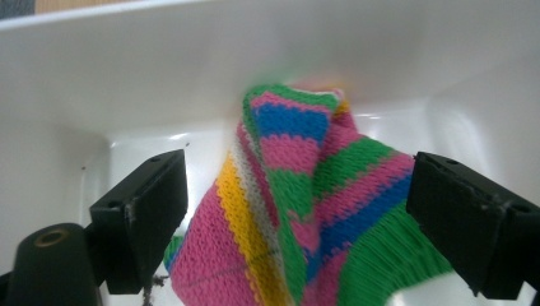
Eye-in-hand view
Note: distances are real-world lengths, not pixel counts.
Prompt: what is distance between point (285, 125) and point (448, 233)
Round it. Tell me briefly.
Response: That's roughly 3 inches.

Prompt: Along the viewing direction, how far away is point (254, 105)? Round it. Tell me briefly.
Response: 5 inches.

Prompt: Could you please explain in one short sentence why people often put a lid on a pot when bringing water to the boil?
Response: A lid keeps heat and steam in, so the water boils sooner.

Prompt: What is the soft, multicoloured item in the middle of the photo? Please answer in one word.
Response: Cloth

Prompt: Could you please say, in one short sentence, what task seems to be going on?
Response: The gripper seems to be reaching down to pick something up from a white container.

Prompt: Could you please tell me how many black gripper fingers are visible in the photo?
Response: Two fingers

